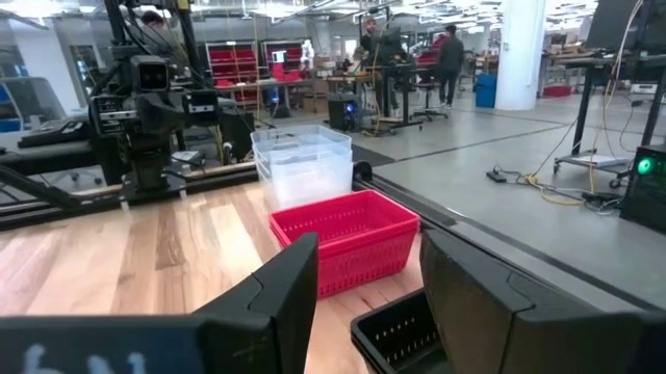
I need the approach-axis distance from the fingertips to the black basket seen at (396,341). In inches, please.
4
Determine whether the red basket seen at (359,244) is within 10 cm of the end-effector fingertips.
no
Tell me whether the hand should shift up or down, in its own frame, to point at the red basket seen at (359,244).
down
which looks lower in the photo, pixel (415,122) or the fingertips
the fingertips
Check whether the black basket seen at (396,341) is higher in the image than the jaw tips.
no
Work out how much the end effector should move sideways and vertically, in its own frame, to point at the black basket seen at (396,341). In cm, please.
right: 4, then down: 15
